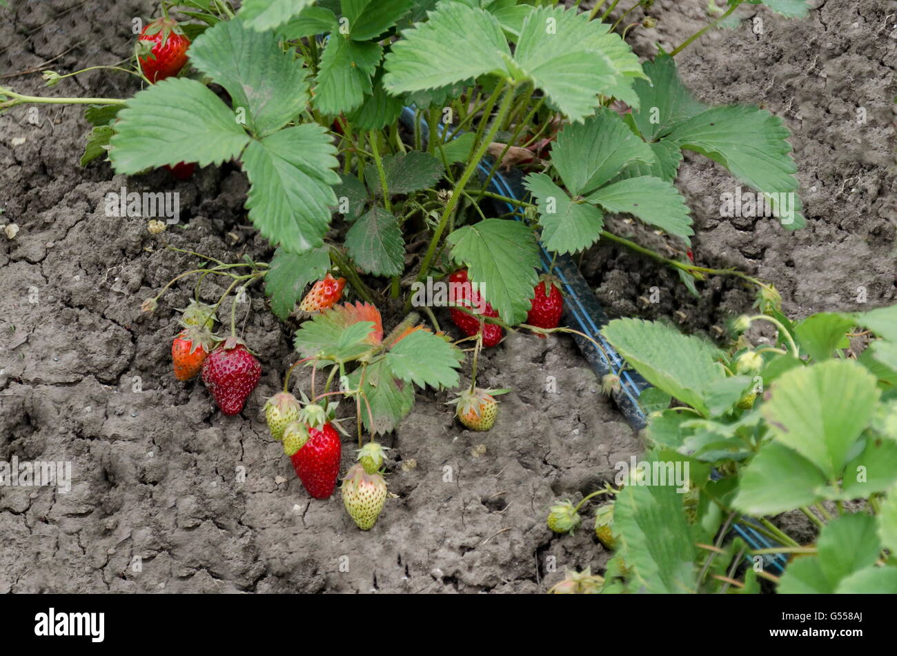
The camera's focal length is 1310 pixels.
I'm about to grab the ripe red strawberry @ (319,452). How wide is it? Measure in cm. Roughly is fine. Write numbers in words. two centimetres
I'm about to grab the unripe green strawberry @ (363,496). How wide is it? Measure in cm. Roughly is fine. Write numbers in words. two centimetres
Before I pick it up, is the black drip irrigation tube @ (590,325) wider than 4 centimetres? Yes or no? no
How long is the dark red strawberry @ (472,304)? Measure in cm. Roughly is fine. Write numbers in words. four centimetres
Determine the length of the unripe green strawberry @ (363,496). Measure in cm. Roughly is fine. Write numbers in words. three centimetres
